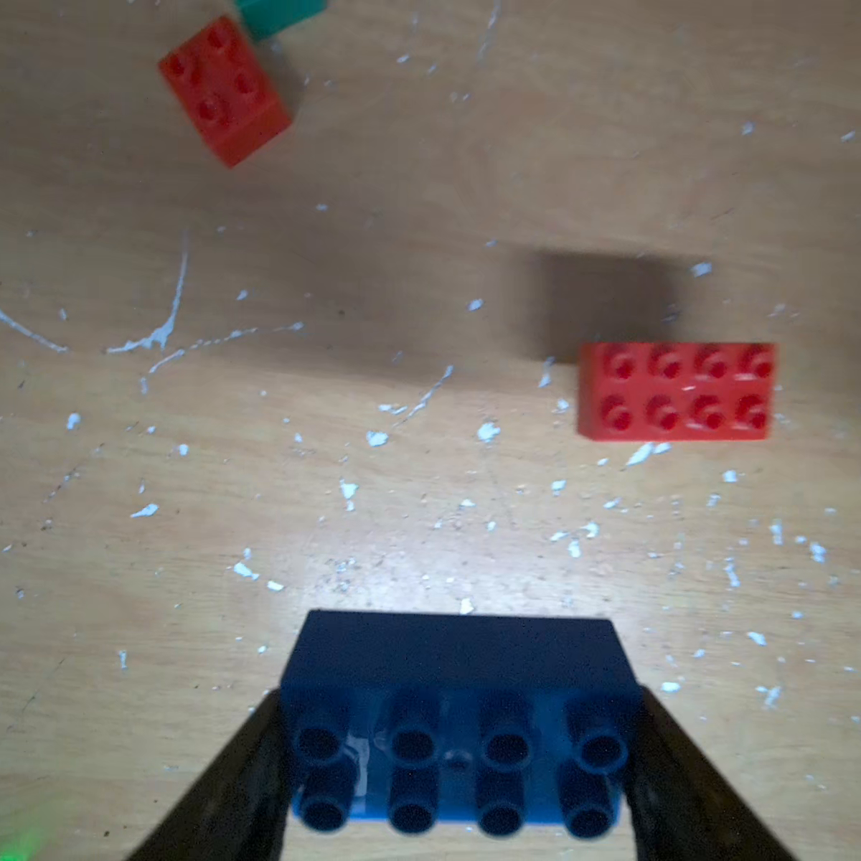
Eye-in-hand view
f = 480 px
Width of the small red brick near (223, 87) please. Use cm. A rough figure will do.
3 cm
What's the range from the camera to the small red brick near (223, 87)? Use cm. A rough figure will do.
17 cm
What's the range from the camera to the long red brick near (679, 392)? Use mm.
161 mm
